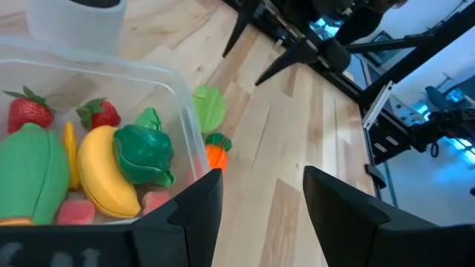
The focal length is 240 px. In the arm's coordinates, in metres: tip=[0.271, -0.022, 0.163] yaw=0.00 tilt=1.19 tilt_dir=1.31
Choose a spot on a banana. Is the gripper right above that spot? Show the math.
Banana: pixel (111, 193)
Going straight down, the gripper lands at: (150, 266)
Offset right in the picture ≈ -0.053 m
Offset up in the picture ≈ 0.040 m
Picture right, in the arm's axes = (cos(yaw), sin(yaw)) = (cos(0.00), sin(0.00)) = (1.000, 0.000)
Picture up, in the arm's axes = (-sin(yaw), cos(yaw)) = (0.000, 1.000)
Move = offset right · picture right + offset up · picture up = -0.053 · (1.000, 0.000) + 0.040 · (0.000, 1.000) = (-0.053, 0.040) m
New position = tip + move = (0.271, -0.022) + (-0.053, 0.040) = (0.218, 0.018) m
Length of the move = √((-0.053)² + 0.040²) = 0.066 m
Lined up (within 0.02 m)? 0.066 ≥ 0.02, so no
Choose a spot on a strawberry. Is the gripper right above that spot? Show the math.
Strawberry: pixel (30, 110)
Going straight down, the gripper lands at: (150, 266)
Offset right in the picture ≈ -0.137 m
Offset up in the picture ≈ 0.092 m
Picture right, in the arm's axes = (cos(yaw), sin(yaw)) = (cos(0.00), sin(0.00)) = (1.000, 0.000)
Picture up, in the arm's axes = (-sin(yaw), cos(yaw)) = (0.000, 1.000)
Move = offset right · picture right + offset up · picture up = -0.137 · (1.000, 0.000) + 0.092 · (0.000, 1.000) = (-0.137, 0.092) m
New position = tip + move = (0.271, -0.022) + (-0.137, 0.092) = (0.134, 0.070) m
Length of the move = √((-0.137)² + 0.092²) = 0.165 m
Lined up (within 0.02 m)? 0.165 ≥ 0.02, so no
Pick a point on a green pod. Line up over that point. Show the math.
Green pod: pixel (142, 144)
Going straight down, the gripper lands at: (150, 266)
Offset right in the picture ≈ -0.046 m
Offset up in the picture ≈ 0.075 m
Picture right, in the arm's axes = (cos(yaw), sin(yaw)) = (cos(0.00), sin(0.00)) = (1.000, 0.000)
Picture up, in the arm's axes = (-sin(yaw), cos(yaw)) = (0.000, 1.000)
Move = offset right · picture right + offset up · picture up = -0.046 · (1.000, 0.000) + 0.075 · (0.000, 1.000) = (-0.046, 0.075) m
New position = tip + move = (0.271, -0.022) + (-0.046, 0.075) = (0.225, 0.053) m
Length of the move = √((-0.046)² + 0.075²) = 0.088 m
Lined up before the move (within 0.02 m)? 0.088 ≥ 0.02, so no
